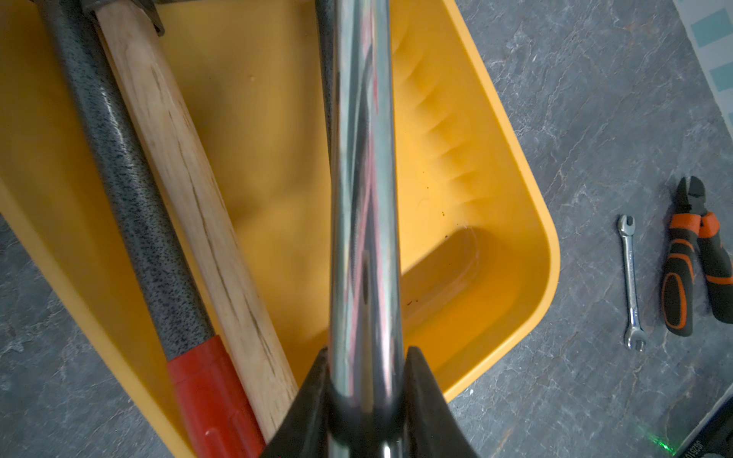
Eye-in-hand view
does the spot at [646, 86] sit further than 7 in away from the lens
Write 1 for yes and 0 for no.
1
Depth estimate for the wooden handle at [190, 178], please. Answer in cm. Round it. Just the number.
14
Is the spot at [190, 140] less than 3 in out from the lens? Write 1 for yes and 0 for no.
0
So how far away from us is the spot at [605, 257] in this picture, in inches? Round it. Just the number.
11
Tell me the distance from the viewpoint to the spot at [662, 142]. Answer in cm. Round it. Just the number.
29
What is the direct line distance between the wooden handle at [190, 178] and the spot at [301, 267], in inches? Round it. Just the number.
4
